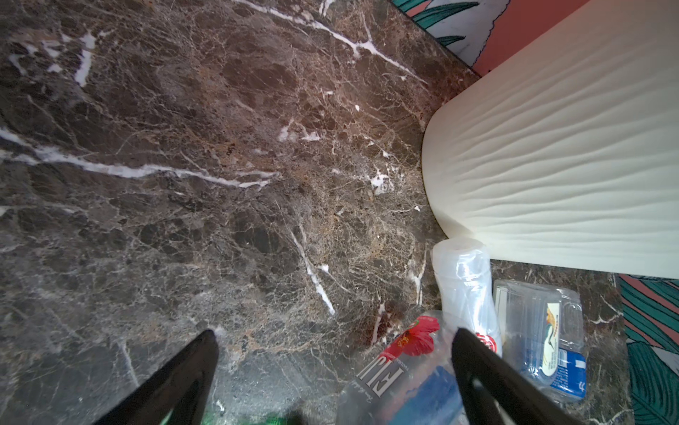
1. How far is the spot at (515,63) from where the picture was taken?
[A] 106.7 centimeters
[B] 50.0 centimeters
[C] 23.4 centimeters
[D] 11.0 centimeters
C
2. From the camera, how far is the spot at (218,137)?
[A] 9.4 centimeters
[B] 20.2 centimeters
B
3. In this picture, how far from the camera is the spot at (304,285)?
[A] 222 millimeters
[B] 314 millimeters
A
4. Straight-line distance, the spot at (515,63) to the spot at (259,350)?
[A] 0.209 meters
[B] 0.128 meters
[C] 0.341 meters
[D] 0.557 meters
C
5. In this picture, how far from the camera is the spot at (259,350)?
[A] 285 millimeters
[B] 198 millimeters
B
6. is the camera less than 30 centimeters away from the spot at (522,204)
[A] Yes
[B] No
A
